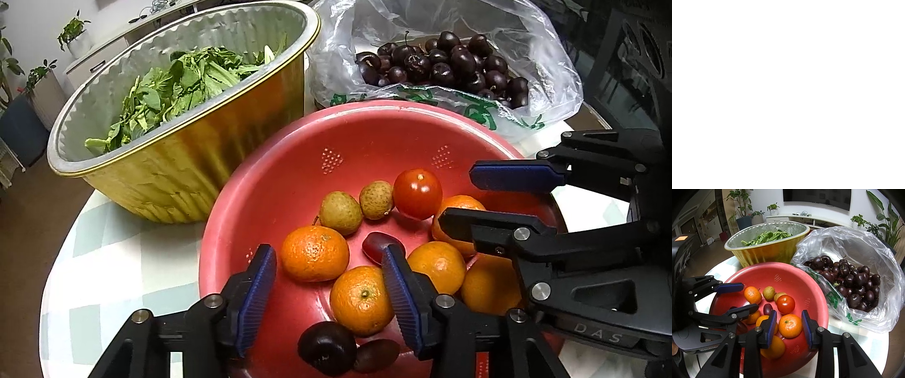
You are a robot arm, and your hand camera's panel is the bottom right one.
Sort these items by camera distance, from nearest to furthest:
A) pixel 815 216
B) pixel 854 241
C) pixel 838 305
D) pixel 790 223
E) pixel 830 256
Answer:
pixel 838 305 → pixel 854 241 → pixel 830 256 → pixel 790 223 → pixel 815 216

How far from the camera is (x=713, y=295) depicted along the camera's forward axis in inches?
7.74

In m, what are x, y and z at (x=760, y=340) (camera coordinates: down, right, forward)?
(0.043, -0.025, 0.065)

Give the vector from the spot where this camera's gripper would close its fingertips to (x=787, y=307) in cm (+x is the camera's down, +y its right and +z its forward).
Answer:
(-0.8, -0.4, 1.4)

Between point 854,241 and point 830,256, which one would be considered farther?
point 830,256

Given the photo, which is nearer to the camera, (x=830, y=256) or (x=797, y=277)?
(x=797, y=277)

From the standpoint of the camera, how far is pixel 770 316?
99mm

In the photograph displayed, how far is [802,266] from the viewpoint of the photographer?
0.507 feet

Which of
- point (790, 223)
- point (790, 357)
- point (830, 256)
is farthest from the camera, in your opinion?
point (790, 223)

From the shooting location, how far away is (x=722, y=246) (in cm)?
165.3

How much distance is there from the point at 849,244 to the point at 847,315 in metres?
0.165

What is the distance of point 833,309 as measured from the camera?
0.405ft

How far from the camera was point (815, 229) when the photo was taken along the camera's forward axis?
137.7 centimetres

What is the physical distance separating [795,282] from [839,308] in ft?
0.289

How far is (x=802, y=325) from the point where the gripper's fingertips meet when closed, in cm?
2.7

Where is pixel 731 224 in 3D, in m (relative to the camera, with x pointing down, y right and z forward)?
(-1.867, -1.623, 1.626)

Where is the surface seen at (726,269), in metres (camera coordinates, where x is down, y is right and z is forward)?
(-0.075, -0.228, 0.263)

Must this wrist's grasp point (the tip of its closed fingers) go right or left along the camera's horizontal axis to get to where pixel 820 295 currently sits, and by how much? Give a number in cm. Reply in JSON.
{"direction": "right", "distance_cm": 4.5}

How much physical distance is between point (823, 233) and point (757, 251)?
0.485 ft

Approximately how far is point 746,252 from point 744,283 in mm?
67

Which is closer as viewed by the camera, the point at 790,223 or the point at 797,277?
the point at 797,277

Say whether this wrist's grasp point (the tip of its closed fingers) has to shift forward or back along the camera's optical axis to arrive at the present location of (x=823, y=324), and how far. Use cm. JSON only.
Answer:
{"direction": "back", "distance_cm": 2.9}

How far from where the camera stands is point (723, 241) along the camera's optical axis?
1.930m

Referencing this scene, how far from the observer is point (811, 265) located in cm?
20.7

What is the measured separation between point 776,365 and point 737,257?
0.788 ft

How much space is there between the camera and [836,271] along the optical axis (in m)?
0.207

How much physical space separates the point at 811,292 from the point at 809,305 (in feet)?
0.071
